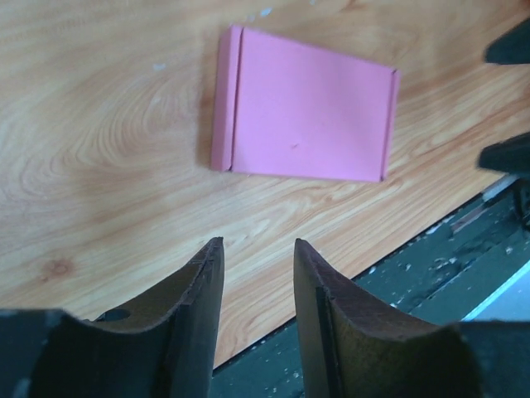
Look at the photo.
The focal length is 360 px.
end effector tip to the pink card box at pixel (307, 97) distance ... 11.4 cm
